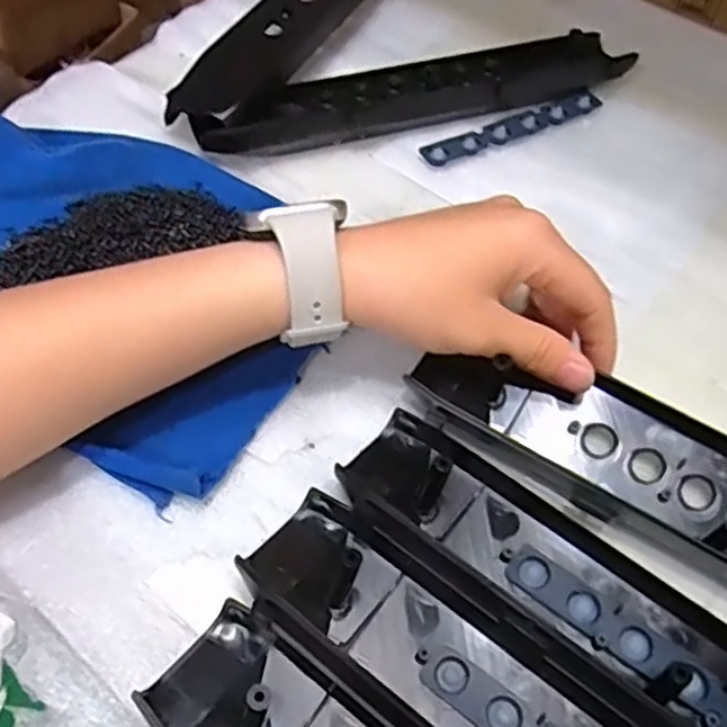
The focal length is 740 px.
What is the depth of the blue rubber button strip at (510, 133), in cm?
44.3
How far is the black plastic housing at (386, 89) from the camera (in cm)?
44.5
